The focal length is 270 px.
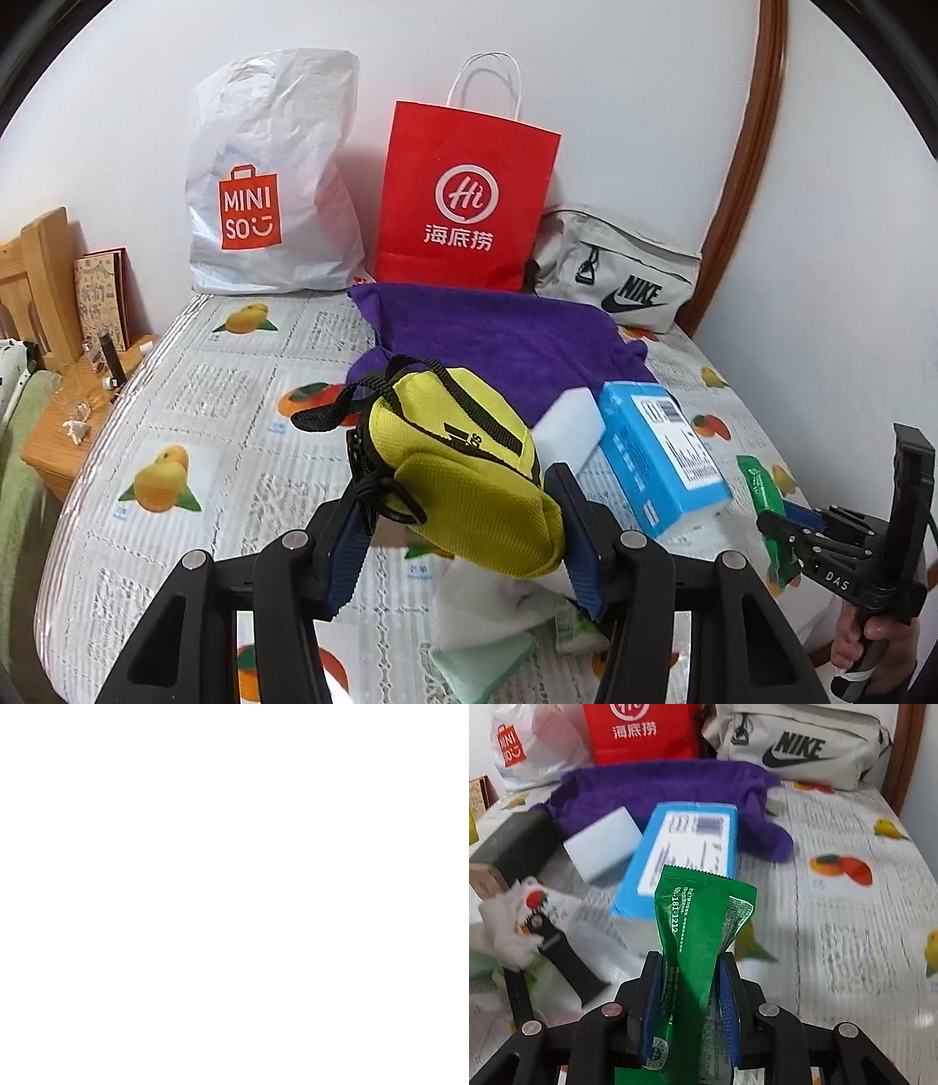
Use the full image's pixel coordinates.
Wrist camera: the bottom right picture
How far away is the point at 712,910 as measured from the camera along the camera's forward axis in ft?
0.396

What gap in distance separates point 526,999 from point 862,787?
25.84 inches

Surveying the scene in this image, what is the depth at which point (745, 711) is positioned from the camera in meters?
0.392

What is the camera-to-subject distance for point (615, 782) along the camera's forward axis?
17.55 inches

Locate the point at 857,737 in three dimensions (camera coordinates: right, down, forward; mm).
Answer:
(295, -294, 373)

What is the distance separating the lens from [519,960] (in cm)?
16.9

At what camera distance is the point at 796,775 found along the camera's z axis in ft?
1.441

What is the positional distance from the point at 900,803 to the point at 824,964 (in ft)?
1.931

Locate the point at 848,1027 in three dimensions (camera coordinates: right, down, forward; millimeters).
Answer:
(44, 40, 64)

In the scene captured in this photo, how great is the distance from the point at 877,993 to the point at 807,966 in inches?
2.89

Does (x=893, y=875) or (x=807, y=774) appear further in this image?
(x=807, y=774)

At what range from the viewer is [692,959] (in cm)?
10.8

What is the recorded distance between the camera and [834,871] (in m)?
0.286

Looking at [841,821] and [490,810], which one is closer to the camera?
[841,821]

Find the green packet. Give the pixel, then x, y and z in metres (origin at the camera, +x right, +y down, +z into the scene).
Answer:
(698, 944), at (-0.002, 0.021, 0.111)

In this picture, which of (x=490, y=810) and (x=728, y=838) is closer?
(x=728, y=838)

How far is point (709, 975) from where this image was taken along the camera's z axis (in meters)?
0.104

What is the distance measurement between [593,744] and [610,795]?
188 millimetres
